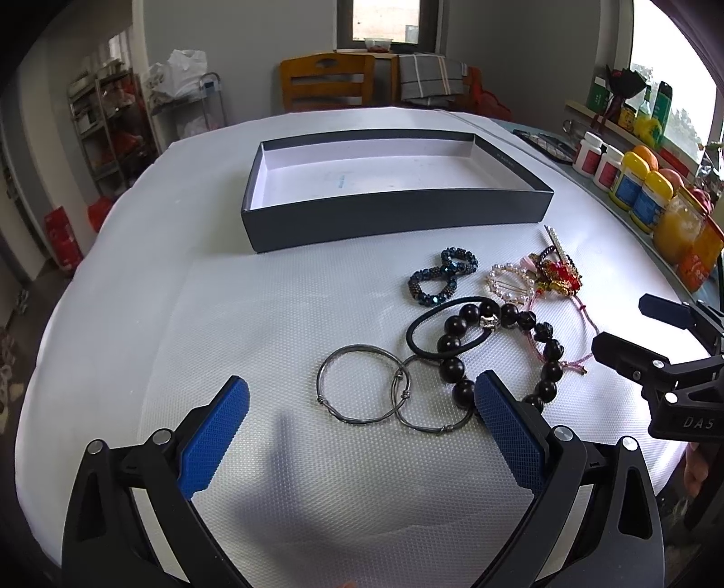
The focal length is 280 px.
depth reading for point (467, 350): 14.4 cm
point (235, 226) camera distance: 23.8 cm
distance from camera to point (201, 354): 15.4 cm
